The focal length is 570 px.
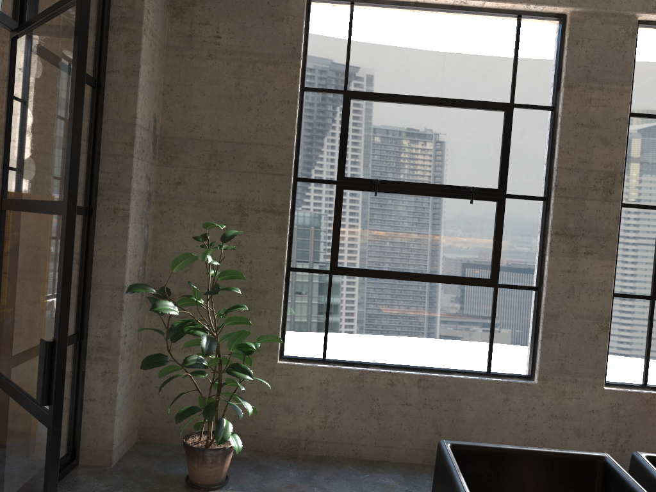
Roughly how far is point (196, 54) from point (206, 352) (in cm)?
202

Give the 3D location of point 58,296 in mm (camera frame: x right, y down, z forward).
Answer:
(-937, 177, 1975)

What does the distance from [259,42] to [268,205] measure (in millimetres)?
1103

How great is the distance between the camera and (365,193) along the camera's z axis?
12.9 feet

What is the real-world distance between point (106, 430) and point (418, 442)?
2.04 meters

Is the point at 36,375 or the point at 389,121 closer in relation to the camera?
the point at 36,375

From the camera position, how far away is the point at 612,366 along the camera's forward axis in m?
3.96

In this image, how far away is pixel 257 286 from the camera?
389 cm

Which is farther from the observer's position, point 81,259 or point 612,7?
point 612,7

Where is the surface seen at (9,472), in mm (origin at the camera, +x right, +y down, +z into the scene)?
(-1292, 920, 2308)

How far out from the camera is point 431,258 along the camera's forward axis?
395cm

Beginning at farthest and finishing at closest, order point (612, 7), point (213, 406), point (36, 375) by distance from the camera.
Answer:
point (612, 7) → point (213, 406) → point (36, 375)

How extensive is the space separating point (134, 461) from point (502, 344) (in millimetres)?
2561

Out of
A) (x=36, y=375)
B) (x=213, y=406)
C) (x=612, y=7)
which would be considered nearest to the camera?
(x=36, y=375)

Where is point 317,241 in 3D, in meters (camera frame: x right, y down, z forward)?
(-0.07, -0.03, 3.95)

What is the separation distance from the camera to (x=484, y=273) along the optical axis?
3.95 meters

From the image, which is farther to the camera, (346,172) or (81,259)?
(346,172)

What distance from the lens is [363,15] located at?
3914mm

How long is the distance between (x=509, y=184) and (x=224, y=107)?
2030 mm

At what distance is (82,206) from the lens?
10.8 ft

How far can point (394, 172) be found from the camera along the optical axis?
12.9ft

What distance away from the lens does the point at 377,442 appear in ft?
12.8

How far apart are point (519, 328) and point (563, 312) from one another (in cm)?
31
